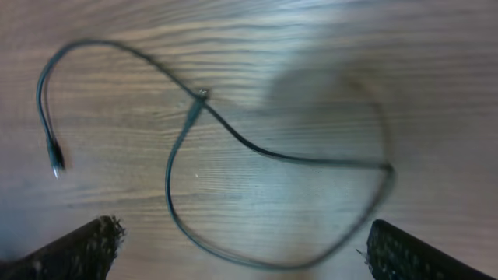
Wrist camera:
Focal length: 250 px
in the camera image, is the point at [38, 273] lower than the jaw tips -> Yes.
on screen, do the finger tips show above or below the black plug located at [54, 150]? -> The finger tips appear below the black plug located at [54, 150] in the picture.
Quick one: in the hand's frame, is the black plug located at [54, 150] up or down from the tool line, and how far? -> The up/down move of the end effector in its own frame that lines it up with the black plug located at [54, 150] is 67 mm down.
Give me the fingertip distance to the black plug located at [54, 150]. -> The fingertips are 311 mm from the black plug located at [54, 150].
